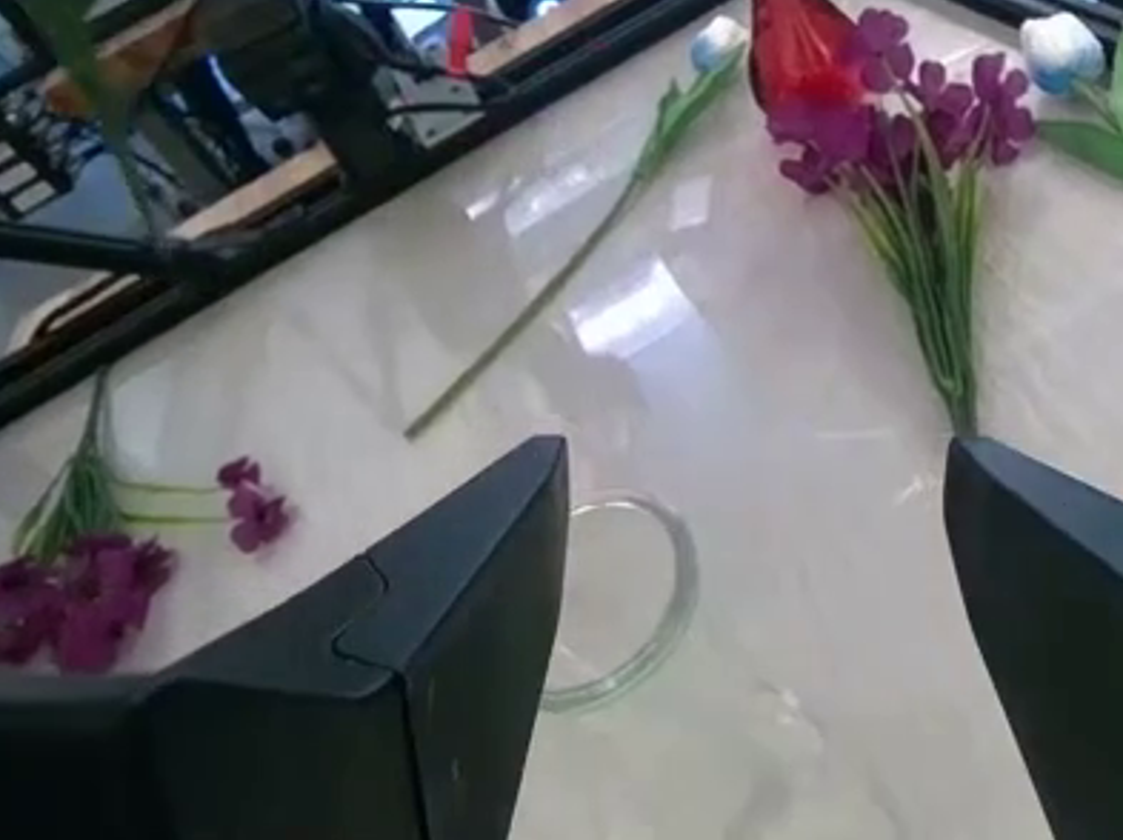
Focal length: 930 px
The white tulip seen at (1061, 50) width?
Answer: 3.2 centimeters
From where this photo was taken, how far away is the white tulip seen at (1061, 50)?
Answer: 43.4 centimeters
